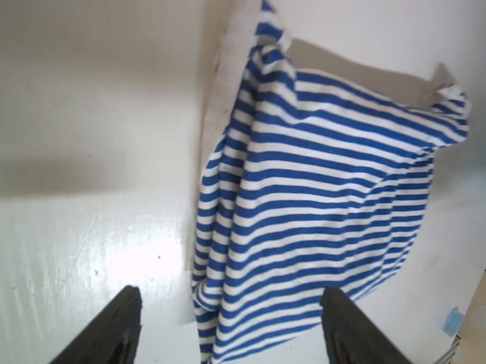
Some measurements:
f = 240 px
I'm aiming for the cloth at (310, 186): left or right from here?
Hmm, right.

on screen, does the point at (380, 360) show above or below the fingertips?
The point at (380, 360) appears below the fingertips in the camera image.

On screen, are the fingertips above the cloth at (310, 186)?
No.

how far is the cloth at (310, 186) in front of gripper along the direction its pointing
The cloth at (310, 186) is 7.1 cm ahead.

